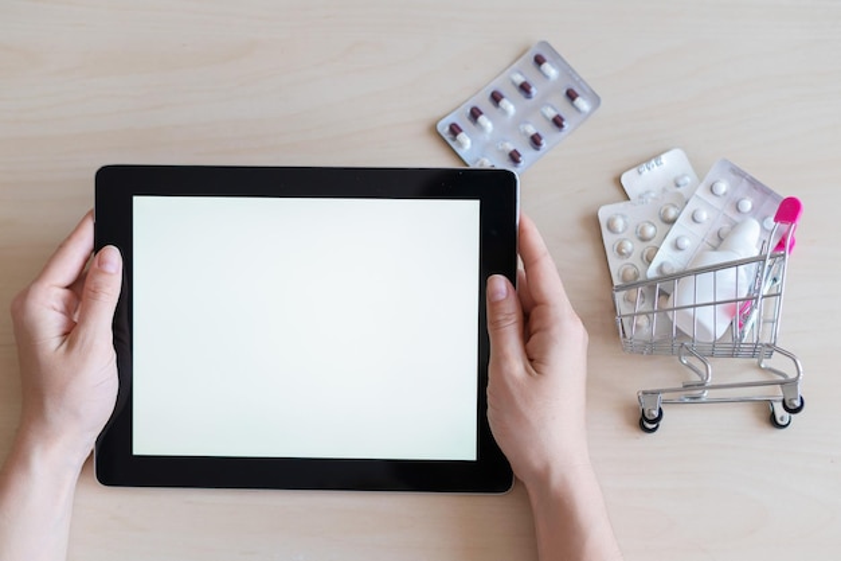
(1) depth from camera for the spot at pixel <697, 73>
Solution: 714 millimetres
(2) In this picture, how far from the camera is the black tablet bezel?
Solution: 668 millimetres
(3) Not the pixel distance, the real one: how far is the black tablet bezel located at <301, 186> from the digital tablet located at <305, 327>?
Solution: 81 millimetres
(4) In three-dimensional space, how far apart are the shopping cart wire basket located at <726, 314> and the spot at pixel <159, 61>?
Solution: 373 millimetres
(5) Less than 1000 millimetres between the lens and the shopping cart wire basket? Yes or no?
Solution: Yes
(6) Estimate depth: the spot at pixel <159, 61>.
Solution: 720 millimetres
(7) How far off is the spot at pixel <697, 73> from the spot at pixel <85, 36>?
Solution: 376 millimetres
(8) Distance of the digital tablet from the lens?
Solution: 676 millimetres
